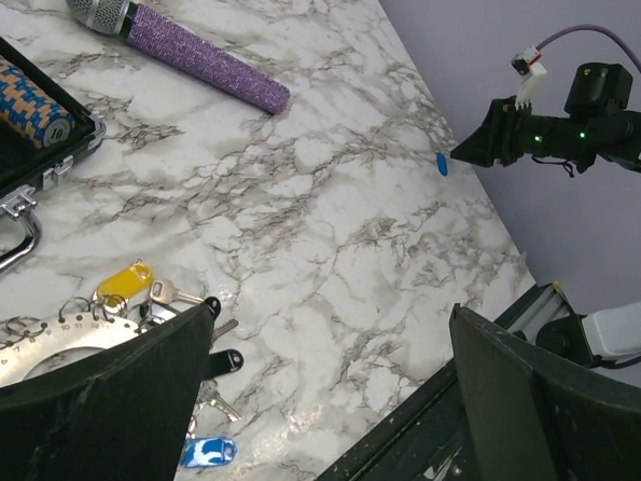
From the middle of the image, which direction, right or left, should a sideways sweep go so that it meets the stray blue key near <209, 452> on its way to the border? left
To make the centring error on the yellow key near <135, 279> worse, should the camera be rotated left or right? right
